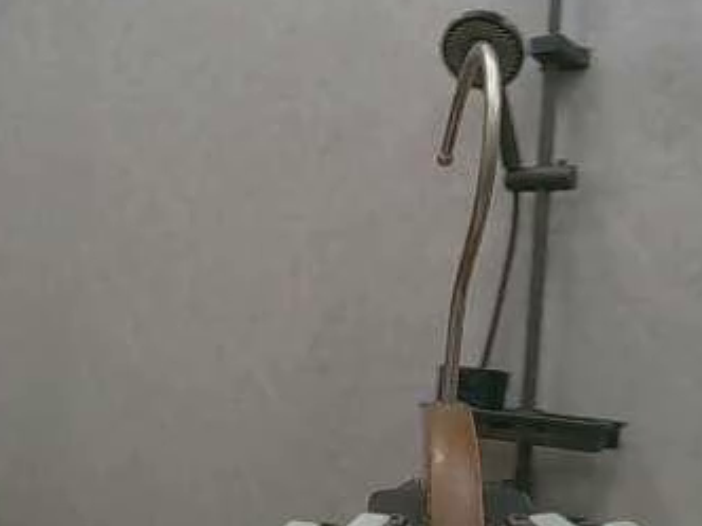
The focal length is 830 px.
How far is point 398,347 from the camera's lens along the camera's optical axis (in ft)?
4.50

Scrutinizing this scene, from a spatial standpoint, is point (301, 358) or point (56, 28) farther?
point (56, 28)

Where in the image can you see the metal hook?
(481, 199)

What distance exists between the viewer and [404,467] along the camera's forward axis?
133.9cm

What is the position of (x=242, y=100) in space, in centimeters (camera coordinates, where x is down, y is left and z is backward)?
(-31.1, 20.4, -164.3)

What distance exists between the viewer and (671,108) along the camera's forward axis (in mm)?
1167

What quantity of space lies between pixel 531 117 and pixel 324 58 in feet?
1.45

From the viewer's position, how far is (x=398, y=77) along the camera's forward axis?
1434 millimetres

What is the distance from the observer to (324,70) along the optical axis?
5.023ft

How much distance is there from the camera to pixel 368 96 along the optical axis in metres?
1.47

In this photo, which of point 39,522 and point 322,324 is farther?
point 39,522

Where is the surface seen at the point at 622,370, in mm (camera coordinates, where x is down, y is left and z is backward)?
(154, -391, -1161)

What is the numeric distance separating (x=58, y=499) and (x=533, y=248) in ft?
4.05

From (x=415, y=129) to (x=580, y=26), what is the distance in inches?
12.16

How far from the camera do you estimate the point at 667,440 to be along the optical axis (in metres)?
1.11

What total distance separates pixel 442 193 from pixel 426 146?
0.08 metres

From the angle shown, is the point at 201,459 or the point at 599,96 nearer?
the point at 599,96

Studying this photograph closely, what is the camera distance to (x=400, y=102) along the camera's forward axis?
1.43m
